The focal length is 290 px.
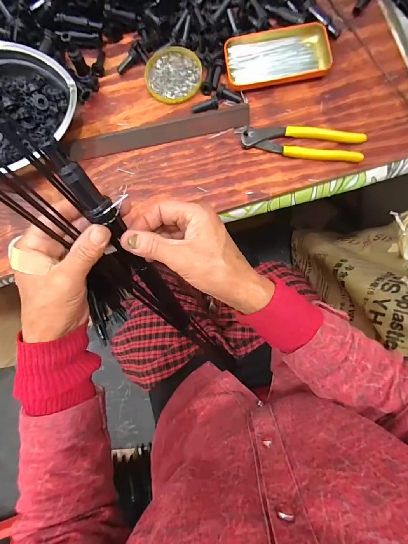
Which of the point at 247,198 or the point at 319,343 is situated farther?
the point at 247,198

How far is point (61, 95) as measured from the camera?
414mm

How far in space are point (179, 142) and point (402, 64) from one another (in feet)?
1.13

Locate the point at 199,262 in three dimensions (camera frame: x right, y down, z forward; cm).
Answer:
(-0.4, -0.8, 25.0)

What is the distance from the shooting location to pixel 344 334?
10.78 inches

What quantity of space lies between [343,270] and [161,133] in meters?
0.60

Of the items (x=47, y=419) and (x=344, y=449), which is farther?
(x=47, y=419)

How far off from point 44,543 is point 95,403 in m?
0.11

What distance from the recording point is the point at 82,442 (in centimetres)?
28.9

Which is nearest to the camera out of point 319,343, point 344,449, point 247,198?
point 344,449

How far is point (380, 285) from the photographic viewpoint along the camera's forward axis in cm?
66.8

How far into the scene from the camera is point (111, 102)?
1.465 feet

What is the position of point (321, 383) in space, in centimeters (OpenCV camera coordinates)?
(11.9, 11.2, 29.1)

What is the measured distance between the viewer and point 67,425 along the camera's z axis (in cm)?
27.6

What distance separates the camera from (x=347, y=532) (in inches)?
6.90

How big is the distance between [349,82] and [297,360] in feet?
1.32

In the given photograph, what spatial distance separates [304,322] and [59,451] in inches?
10.17

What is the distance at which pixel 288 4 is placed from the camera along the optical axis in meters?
0.42

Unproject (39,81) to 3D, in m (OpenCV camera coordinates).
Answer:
(-0.236, -0.274, 0.416)

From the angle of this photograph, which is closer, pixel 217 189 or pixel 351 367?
pixel 351 367

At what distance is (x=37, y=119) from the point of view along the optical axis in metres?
0.42

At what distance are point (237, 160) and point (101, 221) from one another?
0.812 feet

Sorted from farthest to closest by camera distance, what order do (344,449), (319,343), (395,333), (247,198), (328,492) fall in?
1. (395,333)
2. (247,198)
3. (319,343)
4. (344,449)
5. (328,492)
